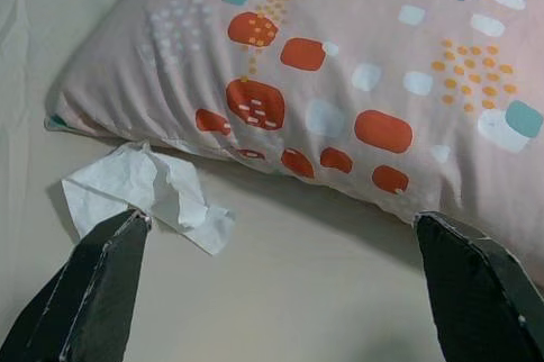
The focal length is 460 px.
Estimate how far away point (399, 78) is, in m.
0.31
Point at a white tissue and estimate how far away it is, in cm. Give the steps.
Pixel: (156, 183)
Edge pixels: (61, 183), (206, 203)
Size in the image = √((206 − 61)² + (203 − 183)²) = 146 px
Physical size ≈ 11.5 cm
Distance = focal length × physical size ÷ size in the image = 460 × 11.5 ÷ 146 = 36.2 cm
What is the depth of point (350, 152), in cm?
31.8
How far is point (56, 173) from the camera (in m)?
0.39
